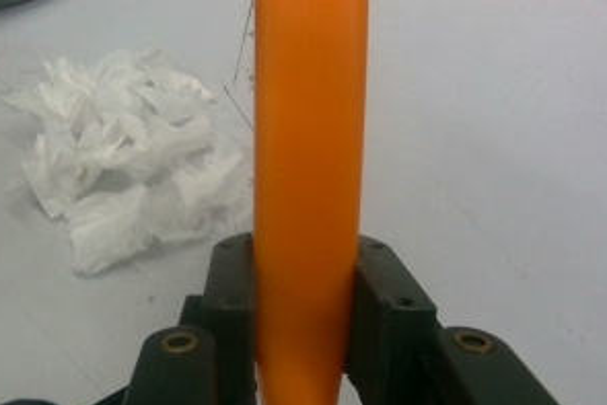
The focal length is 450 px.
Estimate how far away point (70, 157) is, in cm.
25.9
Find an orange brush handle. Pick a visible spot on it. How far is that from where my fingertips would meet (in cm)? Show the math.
Where the fingertips would meet: at (293, 272), depth: about 11.2 cm
Orange brush handle: at (311, 31), depth: about 8.2 cm
Forward = object depth - fingertip depth = 8.2 - 11.2 = -3.0 cm
Right of the fingertips: about 0.1 cm
Down from the fingertips: about -4.6 cm
Straight-line distance = sqrt(forward^2 + right^2 + down^2) = sqrt((-3.0)^2 + 0.1^2 + (-4.6)^2) = 5.5 cm
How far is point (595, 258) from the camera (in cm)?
20.9
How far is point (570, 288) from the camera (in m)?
0.20
